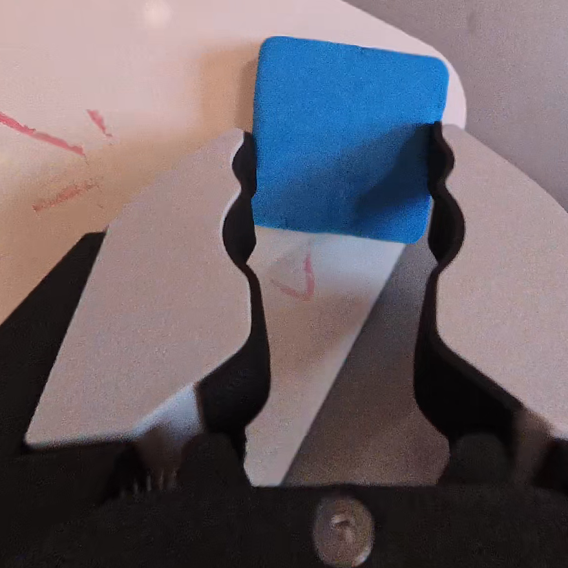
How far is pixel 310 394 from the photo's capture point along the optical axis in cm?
18.2

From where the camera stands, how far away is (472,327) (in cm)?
7.5

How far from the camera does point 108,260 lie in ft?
0.300

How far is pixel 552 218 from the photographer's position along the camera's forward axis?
0.090 meters

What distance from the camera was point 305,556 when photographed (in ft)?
0.180

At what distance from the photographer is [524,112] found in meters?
0.140

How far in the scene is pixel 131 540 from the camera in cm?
5.8

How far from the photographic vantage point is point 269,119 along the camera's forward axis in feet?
0.421
